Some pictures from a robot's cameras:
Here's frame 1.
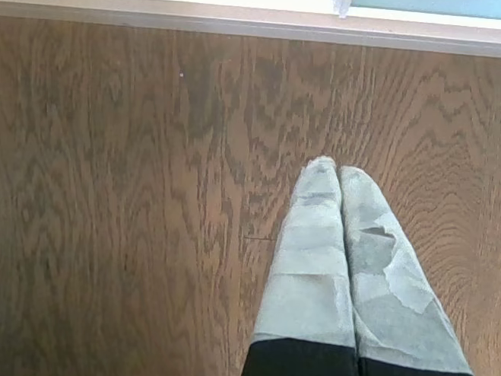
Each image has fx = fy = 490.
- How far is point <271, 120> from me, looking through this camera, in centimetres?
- 55.0 cm
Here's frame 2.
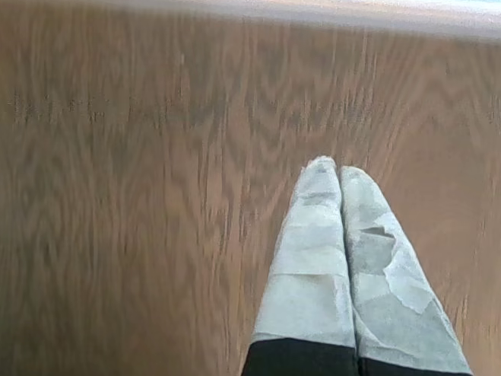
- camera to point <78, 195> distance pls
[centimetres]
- 57.2 cm
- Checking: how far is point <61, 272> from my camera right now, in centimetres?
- 58.0 cm
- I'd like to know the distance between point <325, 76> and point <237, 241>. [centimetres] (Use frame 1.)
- 21.0 cm
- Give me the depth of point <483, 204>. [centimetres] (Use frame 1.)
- 54.2 cm
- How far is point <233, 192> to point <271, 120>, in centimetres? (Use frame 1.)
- 9.2 cm
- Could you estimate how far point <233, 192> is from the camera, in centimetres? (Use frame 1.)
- 55.9 cm
